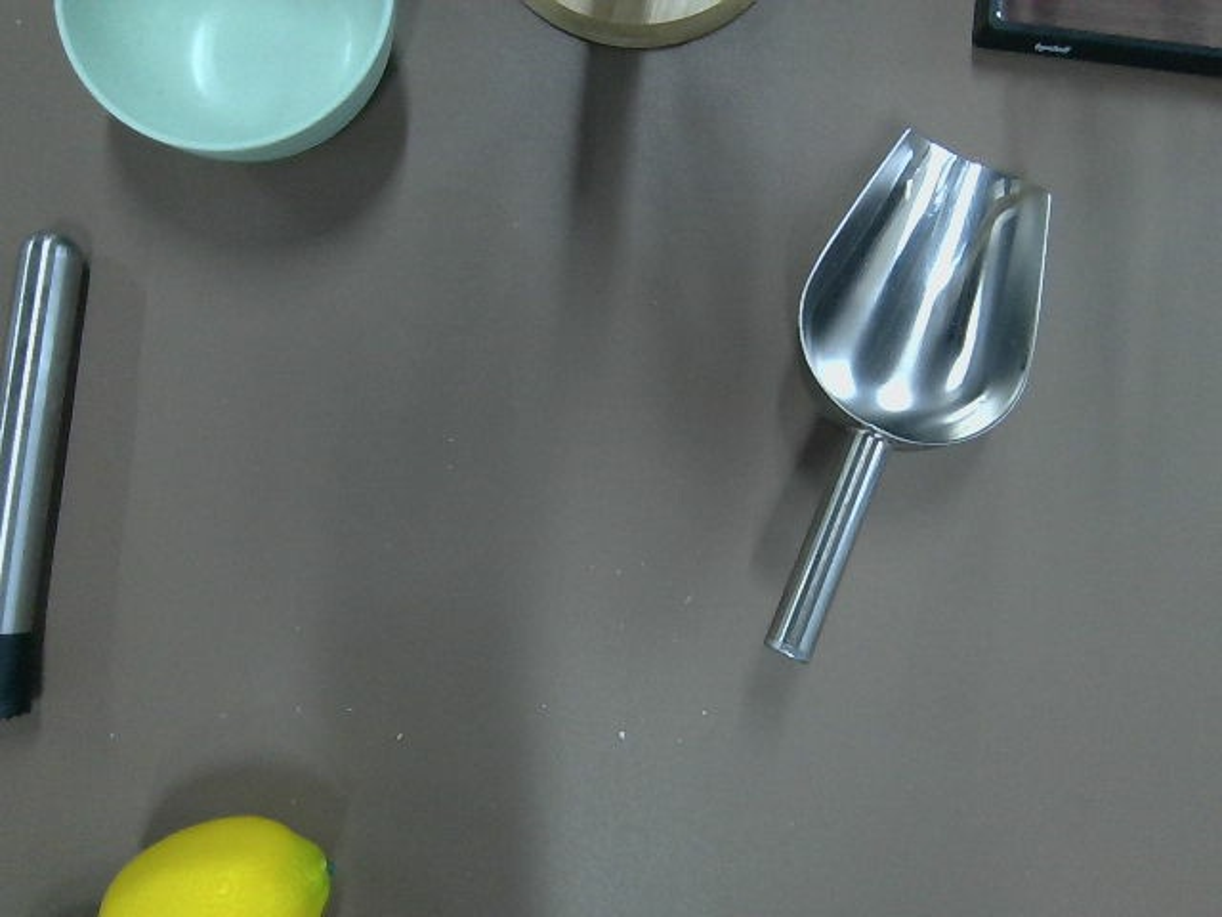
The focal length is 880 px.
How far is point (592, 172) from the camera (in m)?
0.403
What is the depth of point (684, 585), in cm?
39.2
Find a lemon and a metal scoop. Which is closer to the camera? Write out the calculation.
Lemon: pixel (243, 864), depth: about 33.7 cm
Metal scoop: pixel (919, 316), depth: about 37.9 cm
Comparison: 33.7 < 37.9
Closer to the camera: lemon
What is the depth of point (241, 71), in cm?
39.9
